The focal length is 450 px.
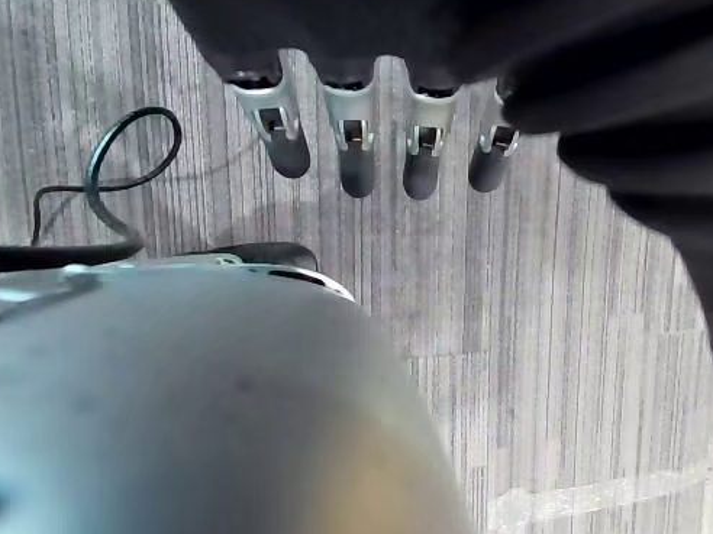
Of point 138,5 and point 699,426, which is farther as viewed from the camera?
point 699,426

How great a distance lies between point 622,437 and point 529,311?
330mm

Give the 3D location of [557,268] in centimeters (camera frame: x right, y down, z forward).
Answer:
(32.7, 0.3, 71.5)

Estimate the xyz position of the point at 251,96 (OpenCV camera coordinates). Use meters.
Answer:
(-0.026, -0.043, 0.119)

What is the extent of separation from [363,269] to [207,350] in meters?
0.525

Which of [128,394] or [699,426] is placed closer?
[128,394]

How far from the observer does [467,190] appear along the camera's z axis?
26.05 inches

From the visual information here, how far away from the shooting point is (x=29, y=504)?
7.9cm

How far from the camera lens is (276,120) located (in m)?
0.132

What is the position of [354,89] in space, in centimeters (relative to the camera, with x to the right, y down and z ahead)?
(0.0, -4.5, 11.8)

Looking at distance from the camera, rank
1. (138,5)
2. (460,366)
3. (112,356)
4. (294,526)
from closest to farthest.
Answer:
(294,526) → (112,356) → (138,5) → (460,366)

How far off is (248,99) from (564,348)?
745 mm

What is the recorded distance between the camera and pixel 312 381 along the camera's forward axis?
0.393 ft

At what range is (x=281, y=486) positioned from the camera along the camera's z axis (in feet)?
0.294

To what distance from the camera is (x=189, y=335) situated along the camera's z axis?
118mm

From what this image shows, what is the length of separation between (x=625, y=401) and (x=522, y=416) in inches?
8.61

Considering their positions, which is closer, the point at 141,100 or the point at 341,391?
the point at 341,391

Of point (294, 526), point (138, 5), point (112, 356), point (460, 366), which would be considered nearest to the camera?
point (294, 526)

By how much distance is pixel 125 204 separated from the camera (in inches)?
22.45

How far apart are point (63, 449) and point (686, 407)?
40.83 inches

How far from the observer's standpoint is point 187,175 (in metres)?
0.580

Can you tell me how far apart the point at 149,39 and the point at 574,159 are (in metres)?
0.602

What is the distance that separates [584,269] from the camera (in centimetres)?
72.9
